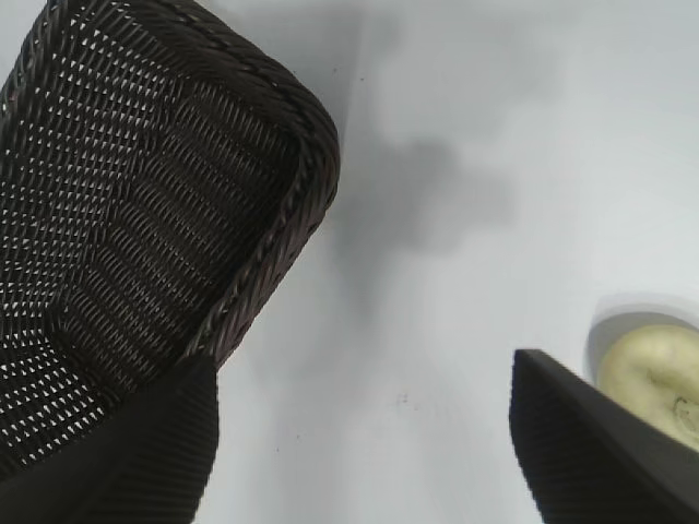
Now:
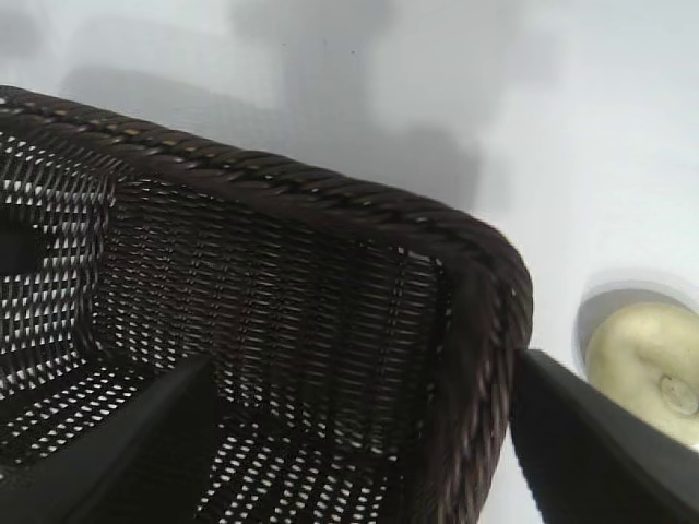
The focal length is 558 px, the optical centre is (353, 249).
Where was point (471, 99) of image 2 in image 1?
[479, 120]
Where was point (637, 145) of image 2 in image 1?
[646, 166]
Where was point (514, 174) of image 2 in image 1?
[524, 194]
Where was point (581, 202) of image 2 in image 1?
[591, 222]
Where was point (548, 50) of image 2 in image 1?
[556, 72]
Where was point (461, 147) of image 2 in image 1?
[470, 167]
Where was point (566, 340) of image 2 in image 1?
[577, 361]
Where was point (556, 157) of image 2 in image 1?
[565, 178]
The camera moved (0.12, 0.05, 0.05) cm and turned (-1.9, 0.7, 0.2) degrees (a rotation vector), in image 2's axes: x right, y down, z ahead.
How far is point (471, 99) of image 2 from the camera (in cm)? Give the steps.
Same point in image 1: (479, 120)
Lens distortion: small
Without the rotation = (479, 120) rotated by (1.9, -0.7, -0.2) degrees = (472, 100)
Disparity in x = 472 − 471 = 1 px, too small to triangulate
Estimated depth ≈ 30.5 cm
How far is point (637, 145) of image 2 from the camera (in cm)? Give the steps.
Same point in image 1: (646, 166)
Lens distortion: small
Without the rotation = (646, 166) rotated by (1.9, -0.7, -0.2) degrees = (639, 147)
Disparity in x = 639 − 637 = 2 px, too small to triangulate
Estimated depth ≈ 27.7 cm
